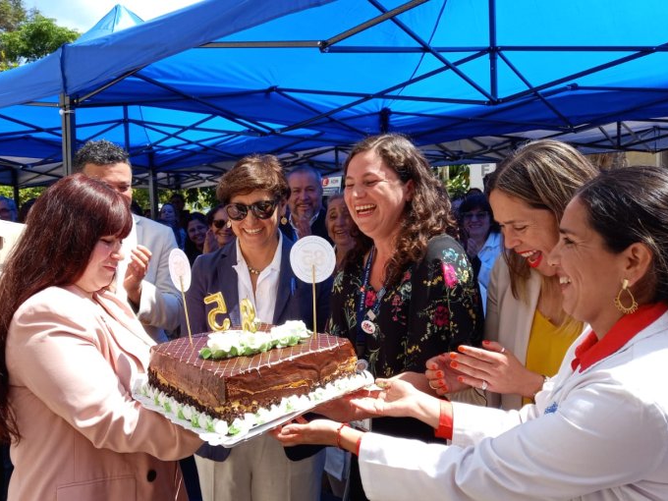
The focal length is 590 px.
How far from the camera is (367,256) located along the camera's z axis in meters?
2.71

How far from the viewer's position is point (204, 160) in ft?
34.3

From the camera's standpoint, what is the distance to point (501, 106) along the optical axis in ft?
22.7

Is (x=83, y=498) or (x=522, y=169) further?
(x=522, y=169)

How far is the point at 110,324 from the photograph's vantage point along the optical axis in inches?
83.1

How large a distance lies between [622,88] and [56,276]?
595 centimetres

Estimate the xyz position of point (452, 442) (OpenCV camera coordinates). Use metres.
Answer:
(0.41, 0.67, 2.07)

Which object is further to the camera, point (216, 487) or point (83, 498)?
point (216, 487)

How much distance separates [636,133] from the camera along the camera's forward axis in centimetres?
984

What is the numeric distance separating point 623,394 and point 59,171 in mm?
13163

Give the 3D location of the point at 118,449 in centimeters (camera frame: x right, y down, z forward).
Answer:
(-71, 65, 188)

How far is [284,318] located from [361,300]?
547mm

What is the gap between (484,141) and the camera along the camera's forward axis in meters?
10.6

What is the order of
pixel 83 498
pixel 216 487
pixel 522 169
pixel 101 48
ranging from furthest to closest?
pixel 101 48
pixel 216 487
pixel 522 169
pixel 83 498

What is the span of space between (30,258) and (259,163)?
1333 millimetres

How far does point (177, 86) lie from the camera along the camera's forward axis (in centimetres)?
580

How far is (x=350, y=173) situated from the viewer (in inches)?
102

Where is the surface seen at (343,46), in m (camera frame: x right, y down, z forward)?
(0.07, -1.72, 4.97)

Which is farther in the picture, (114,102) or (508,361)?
(114,102)

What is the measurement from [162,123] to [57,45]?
844 inches

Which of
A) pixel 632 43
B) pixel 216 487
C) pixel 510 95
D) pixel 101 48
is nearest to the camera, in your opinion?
pixel 216 487

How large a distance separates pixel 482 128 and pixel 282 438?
6.73m

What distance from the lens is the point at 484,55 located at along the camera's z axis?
5.79m
